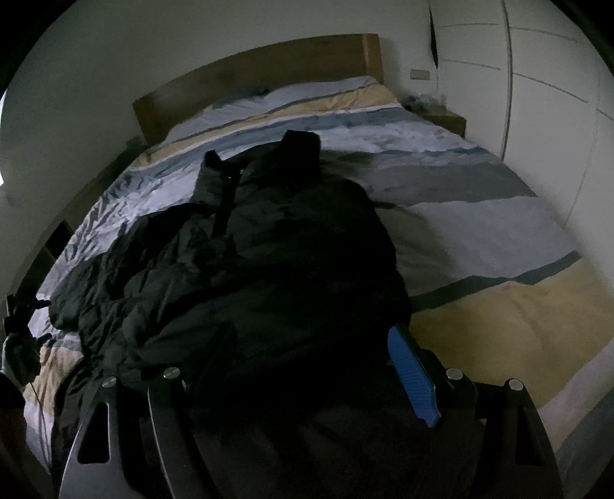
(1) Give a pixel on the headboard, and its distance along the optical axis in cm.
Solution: <261, 77>, 123.0 centimetres
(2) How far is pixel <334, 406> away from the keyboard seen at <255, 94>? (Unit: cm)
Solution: Not found
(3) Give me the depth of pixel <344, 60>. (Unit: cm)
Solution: 117.8
